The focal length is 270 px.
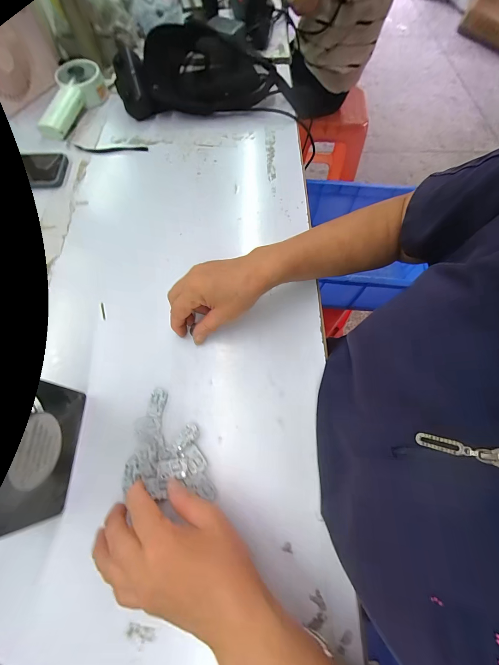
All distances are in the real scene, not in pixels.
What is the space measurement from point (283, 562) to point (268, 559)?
1.5 centimetres

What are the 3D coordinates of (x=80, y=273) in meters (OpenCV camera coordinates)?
(-0.249, -0.087, 0.399)

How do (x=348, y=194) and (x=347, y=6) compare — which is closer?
(x=348, y=194)

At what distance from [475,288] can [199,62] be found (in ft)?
2.32

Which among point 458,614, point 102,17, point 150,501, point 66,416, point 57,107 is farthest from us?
point 102,17

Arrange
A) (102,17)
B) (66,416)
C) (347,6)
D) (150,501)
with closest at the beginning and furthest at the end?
(150,501) < (66,416) < (102,17) < (347,6)

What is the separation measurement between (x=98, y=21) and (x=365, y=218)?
72.3 cm

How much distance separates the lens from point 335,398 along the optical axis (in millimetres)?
268

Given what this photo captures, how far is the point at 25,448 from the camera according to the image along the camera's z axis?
228 mm

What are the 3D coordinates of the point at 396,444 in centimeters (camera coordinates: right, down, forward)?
(10.4, 7.9, 19.1)

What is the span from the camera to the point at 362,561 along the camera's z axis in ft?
0.60

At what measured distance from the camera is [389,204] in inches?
12.97

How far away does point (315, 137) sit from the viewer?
3.315ft

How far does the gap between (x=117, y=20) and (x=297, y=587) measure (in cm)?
98.7

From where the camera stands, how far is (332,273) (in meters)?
0.35

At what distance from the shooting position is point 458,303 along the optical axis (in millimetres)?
186

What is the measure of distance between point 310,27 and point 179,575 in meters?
1.26

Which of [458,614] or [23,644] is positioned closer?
[458,614]

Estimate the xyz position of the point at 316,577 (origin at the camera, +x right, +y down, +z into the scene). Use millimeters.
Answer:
(62, 228, 251)

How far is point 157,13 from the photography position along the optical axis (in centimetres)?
58.7

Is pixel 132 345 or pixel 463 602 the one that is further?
pixel 132 345

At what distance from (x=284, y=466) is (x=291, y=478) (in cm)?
1.4

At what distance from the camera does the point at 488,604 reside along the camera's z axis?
0.12m
